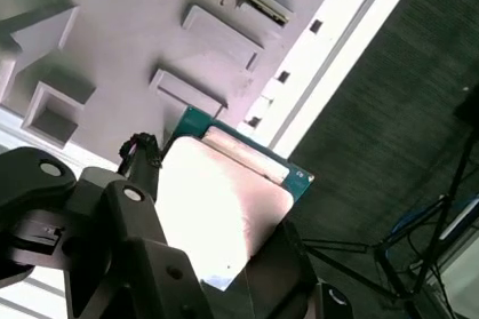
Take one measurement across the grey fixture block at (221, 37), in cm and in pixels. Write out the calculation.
Real size ≈ 5.6 cm
Endpoints: (187, 15), (256, 60)
Size in the image = √((256 - 187)² + (60 - 15)²) = 82 px
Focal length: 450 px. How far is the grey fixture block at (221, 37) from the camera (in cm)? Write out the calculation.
Distance = focal length · real size / size in the image = 450 · 5.6 / 82 = 30.7 cm
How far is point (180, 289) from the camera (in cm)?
8.3
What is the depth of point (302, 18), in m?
0.307
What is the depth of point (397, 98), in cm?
115.6
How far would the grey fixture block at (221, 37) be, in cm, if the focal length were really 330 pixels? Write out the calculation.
Distance = focal length · real size / size in the image = 330 · 5.6 / 82 = 22.5 cm
